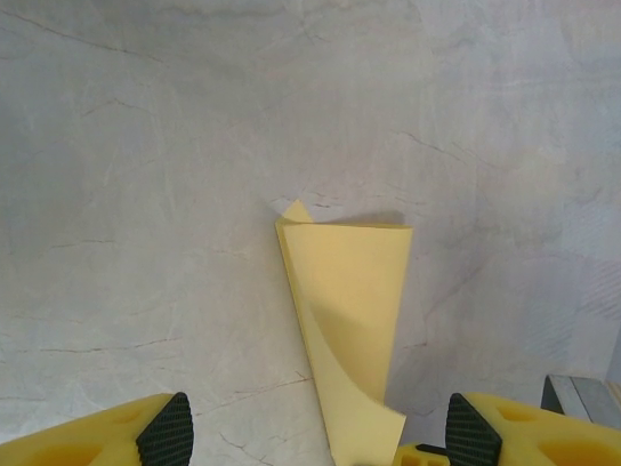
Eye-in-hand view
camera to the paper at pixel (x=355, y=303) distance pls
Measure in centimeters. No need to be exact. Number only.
21

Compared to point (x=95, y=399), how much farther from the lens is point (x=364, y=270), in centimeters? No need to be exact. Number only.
6

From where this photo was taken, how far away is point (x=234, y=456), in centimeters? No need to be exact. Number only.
18

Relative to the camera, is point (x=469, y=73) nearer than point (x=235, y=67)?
No

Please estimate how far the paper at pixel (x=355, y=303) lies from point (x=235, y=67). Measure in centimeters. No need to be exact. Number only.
11

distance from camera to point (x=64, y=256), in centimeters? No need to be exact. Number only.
13

